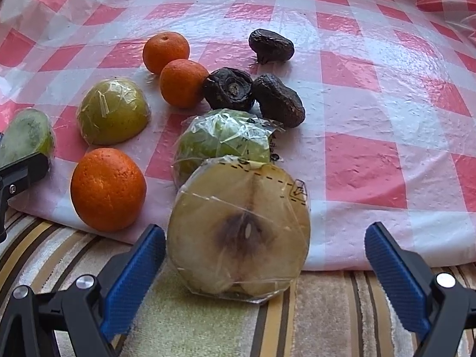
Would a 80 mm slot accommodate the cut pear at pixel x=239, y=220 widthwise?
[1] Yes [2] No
[1]
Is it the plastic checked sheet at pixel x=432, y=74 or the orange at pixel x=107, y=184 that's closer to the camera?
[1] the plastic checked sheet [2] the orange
[2]
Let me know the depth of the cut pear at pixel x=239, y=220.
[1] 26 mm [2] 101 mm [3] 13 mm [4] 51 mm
[2]
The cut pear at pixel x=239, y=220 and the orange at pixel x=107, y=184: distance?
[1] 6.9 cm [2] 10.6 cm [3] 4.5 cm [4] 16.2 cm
[1]
